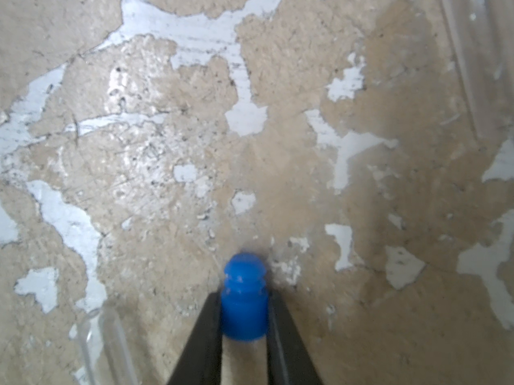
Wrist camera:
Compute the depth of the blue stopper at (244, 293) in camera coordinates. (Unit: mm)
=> Somewhere near 85 mm.
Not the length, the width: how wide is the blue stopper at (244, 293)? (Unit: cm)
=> Around 1.5 cm, I'd say.
